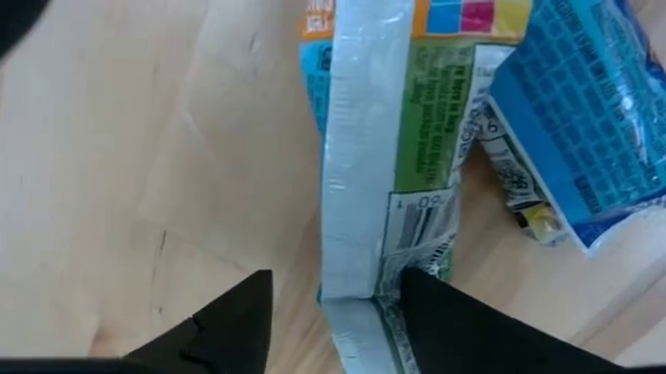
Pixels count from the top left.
<question>Between the granola bar @ column 369, row 180 and the blue bar @ column 591, row 96, which has the larger pixel column number, counting from the image's left edge: the blue bar @ column 591, row 96 or the granola bar @ column 369, row 180?</question>
<answer>the blue bar</answer>
<question>Turned upside down by a half turn, would the image show the blue bar @ column 591, row 96 in its left half?</question>
<answer>yes</answer>
